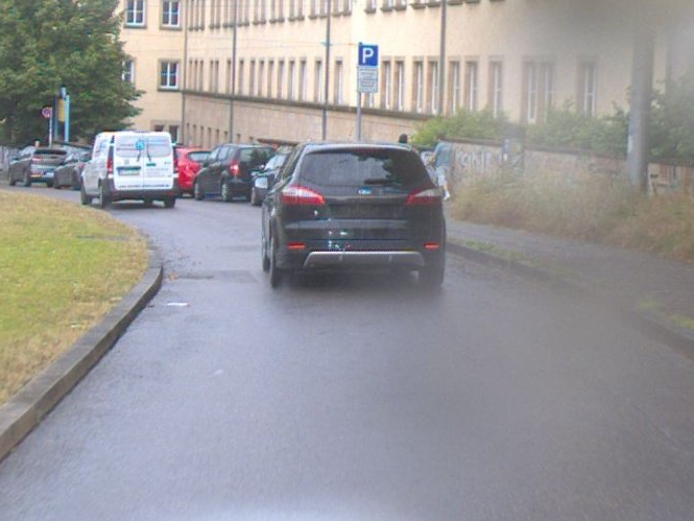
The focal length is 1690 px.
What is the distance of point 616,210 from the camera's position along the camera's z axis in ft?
77.3

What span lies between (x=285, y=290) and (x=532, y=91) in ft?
116

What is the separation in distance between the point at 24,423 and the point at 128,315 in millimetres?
5235

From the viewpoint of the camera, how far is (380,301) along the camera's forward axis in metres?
16.1

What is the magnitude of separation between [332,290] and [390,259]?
0.74 meters

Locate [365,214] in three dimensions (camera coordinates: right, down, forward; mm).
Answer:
(186, -428, 16398)

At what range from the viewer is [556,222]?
25935 mm

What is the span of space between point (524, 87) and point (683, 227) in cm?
3076

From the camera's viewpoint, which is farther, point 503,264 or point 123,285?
point 503,264

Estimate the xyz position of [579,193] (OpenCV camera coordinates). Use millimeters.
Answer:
(3567, -961, 25682)

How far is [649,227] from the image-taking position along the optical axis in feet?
71.3

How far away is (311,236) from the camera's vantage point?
16.4 m

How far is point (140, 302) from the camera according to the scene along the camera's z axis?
581 inches

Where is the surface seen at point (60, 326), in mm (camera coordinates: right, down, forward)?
(-2134, 461, 12902)

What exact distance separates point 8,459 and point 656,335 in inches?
248

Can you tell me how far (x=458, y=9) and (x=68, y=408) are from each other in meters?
49.1

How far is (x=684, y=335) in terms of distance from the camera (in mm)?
12137

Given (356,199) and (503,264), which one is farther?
(503,264)

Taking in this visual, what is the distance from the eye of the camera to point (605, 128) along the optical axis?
41.7m

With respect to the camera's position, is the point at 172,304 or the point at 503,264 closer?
the point at 172,304

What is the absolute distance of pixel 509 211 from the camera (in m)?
28.3
